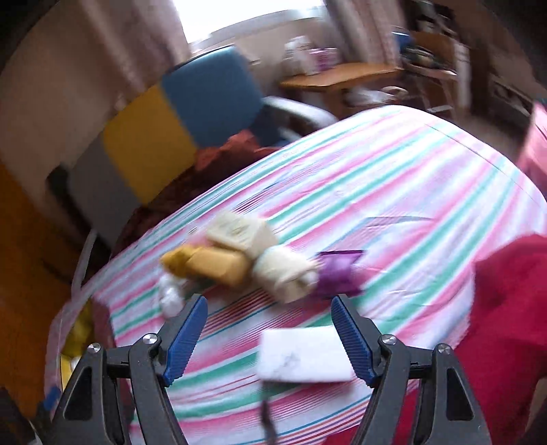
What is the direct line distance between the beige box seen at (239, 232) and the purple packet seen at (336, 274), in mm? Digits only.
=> 134
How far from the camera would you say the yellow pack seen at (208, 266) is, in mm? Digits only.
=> 253
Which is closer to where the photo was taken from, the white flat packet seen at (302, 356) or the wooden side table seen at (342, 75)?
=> white flat packet
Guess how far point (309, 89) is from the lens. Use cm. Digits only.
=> 72.7
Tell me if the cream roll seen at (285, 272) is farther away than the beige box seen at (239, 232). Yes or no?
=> No.
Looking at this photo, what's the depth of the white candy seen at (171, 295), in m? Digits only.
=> 0.273
